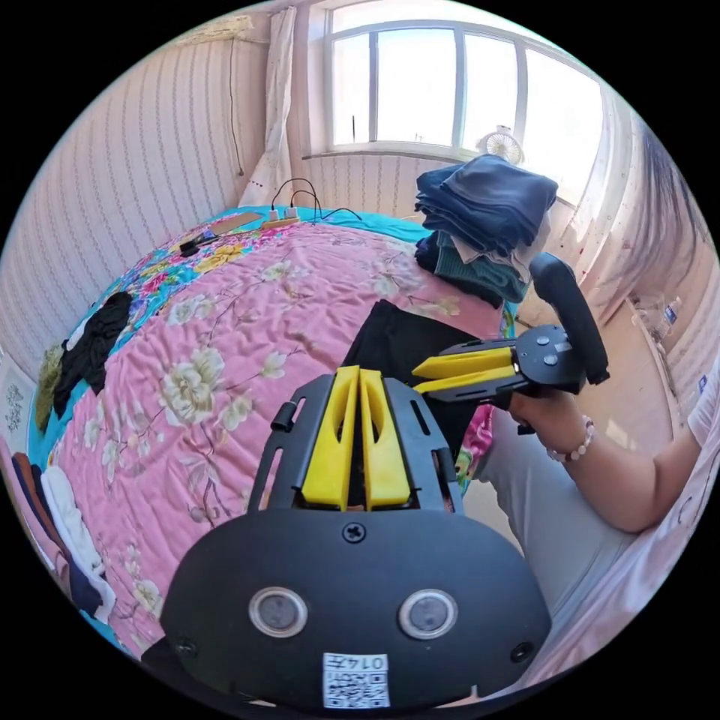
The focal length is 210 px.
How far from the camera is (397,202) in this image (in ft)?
4.024

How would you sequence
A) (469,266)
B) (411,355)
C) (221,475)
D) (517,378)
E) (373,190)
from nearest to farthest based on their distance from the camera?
(517,378) → (221,475) → (411,355) → (469,266) → (373,190)

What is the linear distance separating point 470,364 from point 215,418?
381 mm

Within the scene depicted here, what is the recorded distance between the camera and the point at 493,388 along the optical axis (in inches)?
5.94

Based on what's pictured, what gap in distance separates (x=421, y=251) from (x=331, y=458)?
0.643m

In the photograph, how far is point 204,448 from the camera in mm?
271

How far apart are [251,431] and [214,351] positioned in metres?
0.220

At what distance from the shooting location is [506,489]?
0.287m

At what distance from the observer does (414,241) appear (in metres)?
0.691

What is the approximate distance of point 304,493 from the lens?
6.0 cm

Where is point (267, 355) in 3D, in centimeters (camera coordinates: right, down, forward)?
(-18.3, -2.1, 37.4)

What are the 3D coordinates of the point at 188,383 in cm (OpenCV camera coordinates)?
(-35.9, 3.4, 34.3)

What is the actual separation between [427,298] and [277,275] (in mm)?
415

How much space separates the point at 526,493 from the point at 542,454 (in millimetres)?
70

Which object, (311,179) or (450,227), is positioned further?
(311,179)

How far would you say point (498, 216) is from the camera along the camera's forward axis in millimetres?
310

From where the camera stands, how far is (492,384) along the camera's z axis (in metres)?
0.154

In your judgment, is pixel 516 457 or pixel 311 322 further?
pixel 311 322

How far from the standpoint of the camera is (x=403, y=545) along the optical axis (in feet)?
0.139

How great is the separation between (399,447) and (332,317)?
1.275 feet

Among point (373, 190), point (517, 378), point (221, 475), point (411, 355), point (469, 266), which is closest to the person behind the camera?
point (517, 378)

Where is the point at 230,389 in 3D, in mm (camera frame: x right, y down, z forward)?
(-237, 40, 331)

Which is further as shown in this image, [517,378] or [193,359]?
[193,359]
